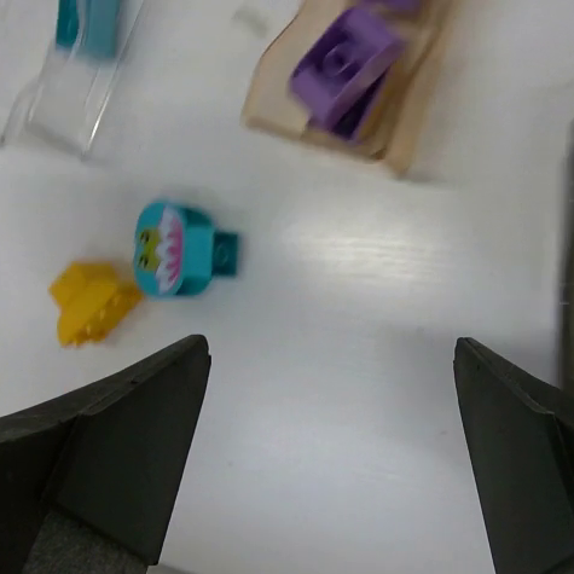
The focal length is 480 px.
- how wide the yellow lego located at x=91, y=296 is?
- Around 5.7 centimetres, I'd say.
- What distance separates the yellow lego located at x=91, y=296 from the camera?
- It's roughly 31.8 centimetres from the lens.
